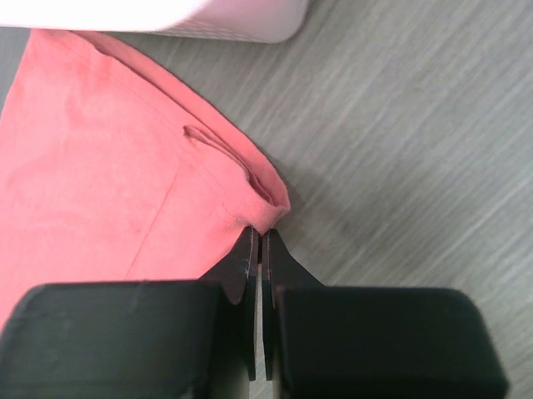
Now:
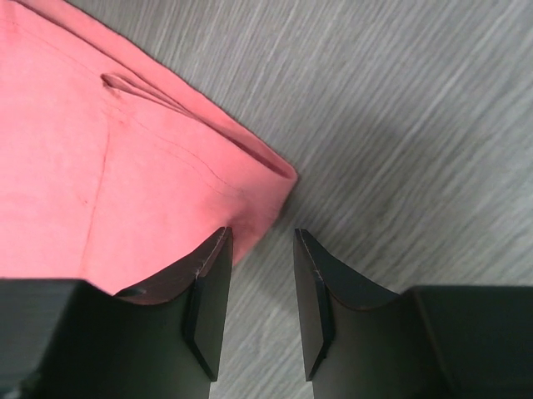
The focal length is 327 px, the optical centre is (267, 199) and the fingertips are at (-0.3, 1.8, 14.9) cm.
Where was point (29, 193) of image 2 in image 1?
[82, 214]
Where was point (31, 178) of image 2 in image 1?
[87, 201]
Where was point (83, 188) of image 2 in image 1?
[139, 216]
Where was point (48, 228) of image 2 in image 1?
[93, 247]
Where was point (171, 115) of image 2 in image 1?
[232, 165]
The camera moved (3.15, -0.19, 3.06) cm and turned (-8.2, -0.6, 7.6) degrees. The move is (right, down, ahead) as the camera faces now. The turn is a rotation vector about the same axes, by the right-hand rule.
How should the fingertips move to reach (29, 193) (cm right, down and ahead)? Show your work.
Match in image 1: (82, 214)
Lens distortion: small
With the camera's turn undone = (82, 214) rotated by (8.2, 0.6, -7.6) degrees = (87, 191)
Disparity in x = 87 − 29 = 58 px
Pixels from centre = 87 − 267 = -180 px
Depth = (focal length × move right − pixels from centre × move ahead) / disparity = (327 × 3.15 − (-180) × 3.06) / 58 = (1030.05 − (-550.8)) / 58 = 1580.85 / 58 = 27.3 cm
Right of the camera ≈ -20.2 cm
Down from the camera ≈ -0.5 cm
Offset = (right, down, depth) − fingertips = (-20.2, -0.5, 27.3) − (-0.3, 1.8, 14.9) = (-19.9, -2.3, 12.4) cm
Between the fingers? no
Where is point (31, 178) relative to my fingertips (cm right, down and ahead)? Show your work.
Match in image 1: (87, 201)
Lens distortion: small
With the camera's turn undone = (87, 201) rotated by (8.2, 0.6, -7.6) degrees = (89, 178)
Disparity in x = 89 − 31 = 58 px
Pixels from centre = 89 − 267 = -178 px
Depth = (focal length × move right − pixels from centre × move ahead) / disparity = (327 × 3.15 − (-178) × 3.06) / 58 = (1030.05 − (-544.68)) / 58 = 1574.73 / 58 = 27.2 cm
Right of the camera ≈ -19.9 cm
Down from the camera ≈ -1.8 cm
Offset = (right, down, depth) − fingertips = (-19.9, -1.8, 27.2) − (-0.3, 1.8, 14.9) = (-19.6, -3.6, 12.3) cm
Between the fingers? no
